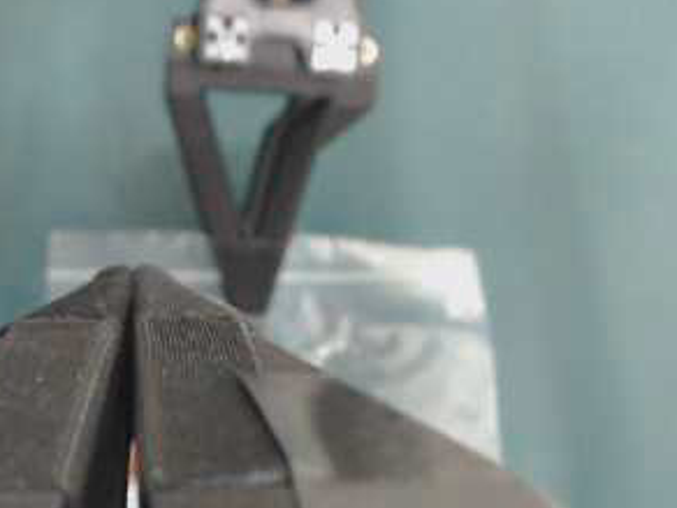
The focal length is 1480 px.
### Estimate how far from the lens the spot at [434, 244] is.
503 millimeters

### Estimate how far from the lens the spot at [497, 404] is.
459 millimeters

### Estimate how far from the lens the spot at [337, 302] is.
484 millimeters

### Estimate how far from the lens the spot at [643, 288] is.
492 millimeters

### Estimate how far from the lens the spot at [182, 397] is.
102 millimeters

